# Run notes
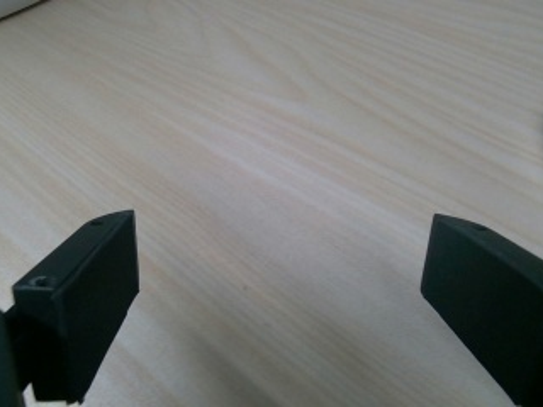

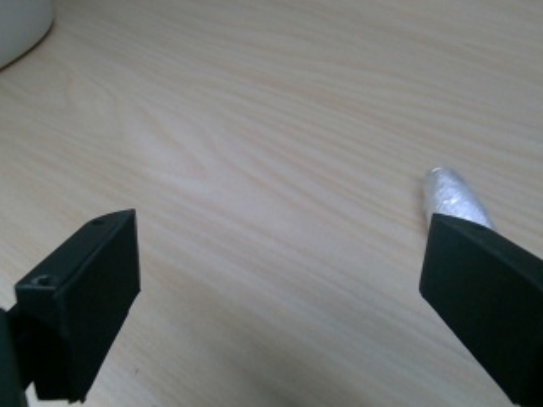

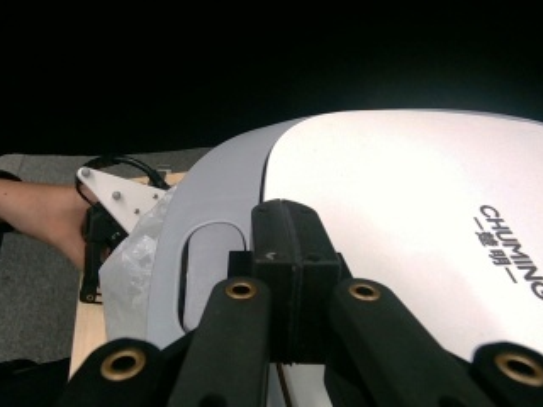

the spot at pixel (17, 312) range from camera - 1039mm
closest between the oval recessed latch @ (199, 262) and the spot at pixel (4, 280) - the oval recessed latch @ (199, 262)
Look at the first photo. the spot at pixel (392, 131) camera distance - 172mm
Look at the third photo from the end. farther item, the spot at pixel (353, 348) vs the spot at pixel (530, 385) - the spot at pixel (353, 348)
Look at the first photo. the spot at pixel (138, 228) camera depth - 140mm
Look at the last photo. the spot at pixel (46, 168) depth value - 1374mm
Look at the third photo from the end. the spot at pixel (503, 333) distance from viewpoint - 76mm
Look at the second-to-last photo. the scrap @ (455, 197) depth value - 172mm
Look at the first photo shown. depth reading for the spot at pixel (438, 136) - 172mm
